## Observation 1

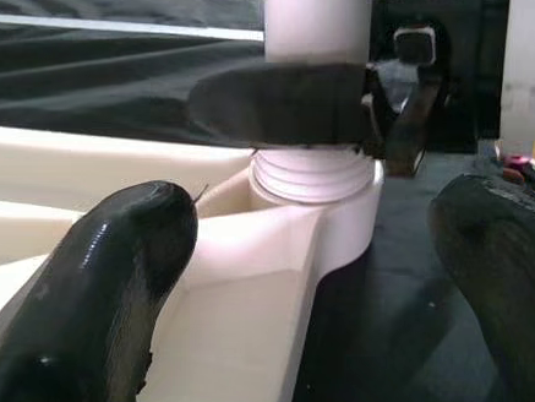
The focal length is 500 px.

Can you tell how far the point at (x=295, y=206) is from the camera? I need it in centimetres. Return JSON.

{"value_cm": 19.5}

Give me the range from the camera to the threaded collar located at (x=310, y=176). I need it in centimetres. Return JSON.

{"value_cm": 18.6}

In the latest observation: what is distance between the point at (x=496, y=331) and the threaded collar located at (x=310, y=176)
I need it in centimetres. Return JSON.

{"value_cm": 11.6}

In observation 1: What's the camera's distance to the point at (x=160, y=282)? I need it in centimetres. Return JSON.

{"value_cm": 8.6}

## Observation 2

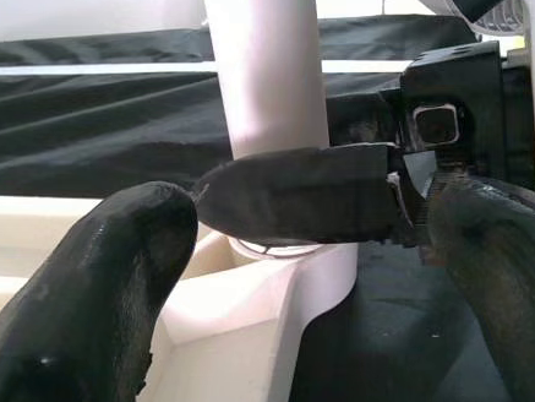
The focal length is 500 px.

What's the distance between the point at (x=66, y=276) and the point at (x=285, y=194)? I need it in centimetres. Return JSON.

{"value_cm": 7.1}

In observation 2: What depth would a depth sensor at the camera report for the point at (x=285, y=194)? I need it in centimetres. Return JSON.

{"value_cm": 12.8}

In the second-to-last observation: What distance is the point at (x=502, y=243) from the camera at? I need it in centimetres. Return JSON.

{"value_cm": 7.3}

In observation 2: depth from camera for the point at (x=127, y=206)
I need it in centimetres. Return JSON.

{"value_cm": 8.1}

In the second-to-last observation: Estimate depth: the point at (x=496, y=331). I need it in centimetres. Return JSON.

{"value_cm": 7.5}

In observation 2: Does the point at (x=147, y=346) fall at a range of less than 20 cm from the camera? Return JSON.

{"value": true}

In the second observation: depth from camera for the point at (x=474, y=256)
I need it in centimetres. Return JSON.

{"value_cm": 8.0}

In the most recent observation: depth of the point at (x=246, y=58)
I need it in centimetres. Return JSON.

{"value_cm": 14.6}

